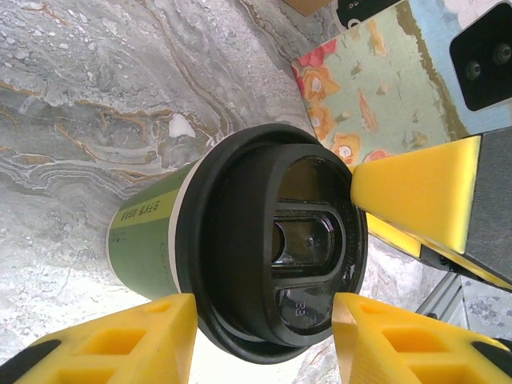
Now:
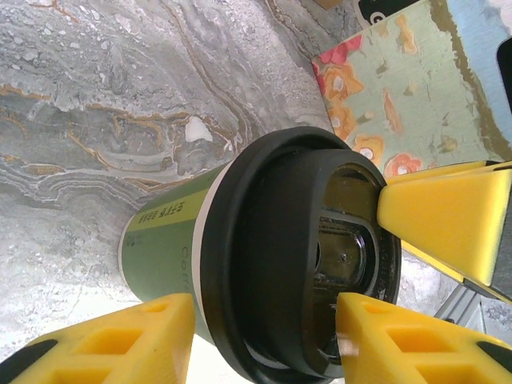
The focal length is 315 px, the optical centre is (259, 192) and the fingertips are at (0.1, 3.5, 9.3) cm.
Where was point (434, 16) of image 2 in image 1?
[400, 21]
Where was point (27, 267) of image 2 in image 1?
[18, 249]
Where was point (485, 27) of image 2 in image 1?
[445, 31]
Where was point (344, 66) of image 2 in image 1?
[321, 69]
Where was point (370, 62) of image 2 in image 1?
[344, 64]
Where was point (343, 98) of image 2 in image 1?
[321, 98]
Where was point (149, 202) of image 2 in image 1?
[132, 196]
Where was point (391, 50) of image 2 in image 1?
[363, 53]
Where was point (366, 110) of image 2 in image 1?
[343, 109]
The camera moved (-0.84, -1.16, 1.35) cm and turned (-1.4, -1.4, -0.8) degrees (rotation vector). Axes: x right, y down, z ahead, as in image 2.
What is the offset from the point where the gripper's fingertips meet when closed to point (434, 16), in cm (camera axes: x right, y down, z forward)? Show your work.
Same point in image 1: (400, 21)
Lens distortion: small
Without the rotation = (400, 21) rotated by (1.4, 1.4, 0.8) degrees = (414, 11)
Parallax in x = 414 - 434 = -20 px
Pixels from centre = 414 - 259 = 155 px
Depth = (focal length * move right - pixels from centre * move ahead) / parallax = (315 * (-0.84) - 155 * 1.35) / (-20) = (-264.6 - 209.25) / (-20) = -473.85 / (-20) = 23.7 cm
Right of the camera ~ 13.4 cm
Down from the camera ~ -13.5 cm
Offset = (right, down, depth) - fingertips = (13.4, -13.5, 23.7) - (0.1, 3.5, 9.3) = (13.3, -17.0, 14.4) cm
Between the fingers? no
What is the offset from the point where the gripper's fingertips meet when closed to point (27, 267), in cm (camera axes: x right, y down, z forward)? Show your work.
Same point in image 1: (18, 249)
Lens distortion: small
Without the rotation = (18, 249) rotated by (1.4, 1.4, 0.8) degrees = (30, 237)
Parallax in y = 237 - 267 = -30 px
Pixels from centre = 237 - 192 = 45 px
Depth = (focal length * move down - pixels from centre * move ahead) / parallax = (315 * (-1.16) - 45 * 1.35) / (-30) = (-365.4 - 60.75) / (-30) = -426.15 / (-30) = 14.2 cm
Right of the camera = (x - centre x) * depth / focal length = (27 - 259) * 14.2 / 315 = -10.5 cm
Down from the camera = (y - centre y) * depth / focal length = (267 - 192) * 14.2 / 315 = 3.4 cm
Offset = (right, down, depth) - fingertips = (-10.5, 3.4, 14.2) - (0.1, 3.5, 9.3) = (-10.6, -0.1, 4.9) cm
Between the fingers? no
